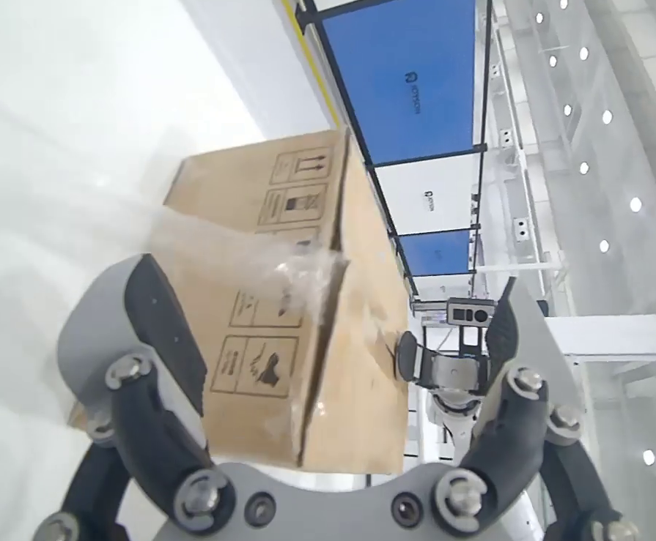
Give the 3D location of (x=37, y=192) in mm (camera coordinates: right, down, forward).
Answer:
(-181, -49, 210)

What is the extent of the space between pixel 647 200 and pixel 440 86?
4.676 meters

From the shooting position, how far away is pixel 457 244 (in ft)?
13.776

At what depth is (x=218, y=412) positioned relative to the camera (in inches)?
7.56

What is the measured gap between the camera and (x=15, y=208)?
199 mm

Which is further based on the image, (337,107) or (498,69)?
(498,69)

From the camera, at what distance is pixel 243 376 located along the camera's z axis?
0.196 metres

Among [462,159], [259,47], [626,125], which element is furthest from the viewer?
[626,125]

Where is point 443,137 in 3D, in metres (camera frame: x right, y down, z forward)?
(0.961, -1.102, 2.853)

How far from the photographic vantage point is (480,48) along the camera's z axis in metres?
2.172

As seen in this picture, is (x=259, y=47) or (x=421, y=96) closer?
(x=259, y=47)

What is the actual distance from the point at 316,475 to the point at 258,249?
0.518 metres

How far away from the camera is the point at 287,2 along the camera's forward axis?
194.2 cm

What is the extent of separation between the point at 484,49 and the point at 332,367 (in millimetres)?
2660

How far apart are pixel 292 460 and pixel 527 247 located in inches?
282.42

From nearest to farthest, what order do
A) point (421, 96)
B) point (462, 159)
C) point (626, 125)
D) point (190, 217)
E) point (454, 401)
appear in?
1. point (190, 217)
2. point (454, 401)
3. point (421, 96)
4. point (462, 159)
5. point (626, 125)

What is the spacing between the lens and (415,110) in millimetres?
2643

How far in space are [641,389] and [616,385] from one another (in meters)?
0.528

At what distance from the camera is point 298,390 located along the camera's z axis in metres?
0.182

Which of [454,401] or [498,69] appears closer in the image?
[454,401]

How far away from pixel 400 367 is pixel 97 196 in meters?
0.339

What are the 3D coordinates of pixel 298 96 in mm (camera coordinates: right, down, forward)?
(-176, -1048, 2074)

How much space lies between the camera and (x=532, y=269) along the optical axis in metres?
6.204
